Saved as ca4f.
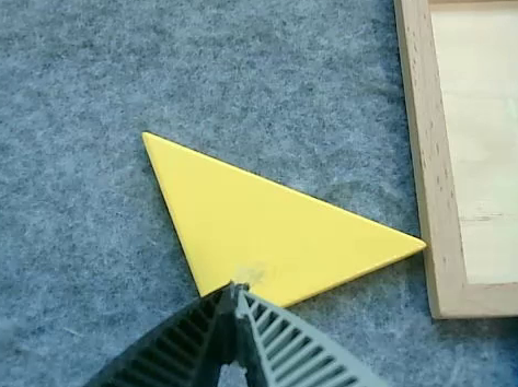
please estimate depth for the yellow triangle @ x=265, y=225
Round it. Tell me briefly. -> Close to 0.15 m.
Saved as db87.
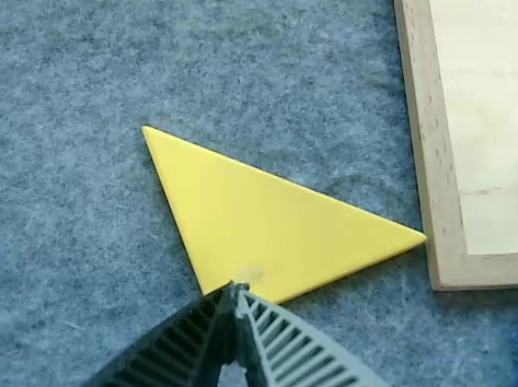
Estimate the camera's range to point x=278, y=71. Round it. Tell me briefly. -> 0.17 m.
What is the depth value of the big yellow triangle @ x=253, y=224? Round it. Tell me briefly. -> 0.15 m, roughly.
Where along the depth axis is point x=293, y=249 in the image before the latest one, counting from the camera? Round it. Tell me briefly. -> I'd say 0.14 m.
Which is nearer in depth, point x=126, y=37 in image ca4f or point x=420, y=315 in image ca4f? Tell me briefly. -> Point x=420, y=315 in image ca4f is in front.
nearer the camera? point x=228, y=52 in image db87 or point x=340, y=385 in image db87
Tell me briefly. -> point x=340, y=385 in image db87
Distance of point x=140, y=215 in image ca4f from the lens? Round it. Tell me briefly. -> Roughly 0.16 m from the viewpoint.
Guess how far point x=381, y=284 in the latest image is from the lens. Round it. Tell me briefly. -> About 0.15 m.
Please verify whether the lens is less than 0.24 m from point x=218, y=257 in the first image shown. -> yes
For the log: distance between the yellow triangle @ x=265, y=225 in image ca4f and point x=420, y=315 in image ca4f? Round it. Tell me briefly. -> ~0.05 m
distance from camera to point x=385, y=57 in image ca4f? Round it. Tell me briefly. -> 0.17 m or so.
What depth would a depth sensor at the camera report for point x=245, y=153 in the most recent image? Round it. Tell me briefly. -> It's about 0.16 m away.
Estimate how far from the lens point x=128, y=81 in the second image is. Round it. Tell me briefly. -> Close to 0.17 m.
